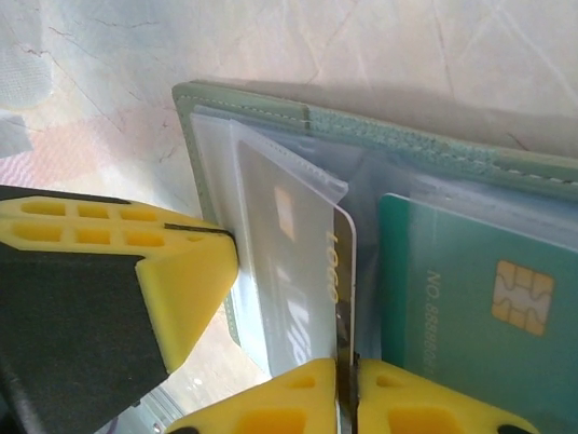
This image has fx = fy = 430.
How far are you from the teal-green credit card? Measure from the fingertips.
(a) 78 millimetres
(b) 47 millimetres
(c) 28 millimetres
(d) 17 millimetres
b
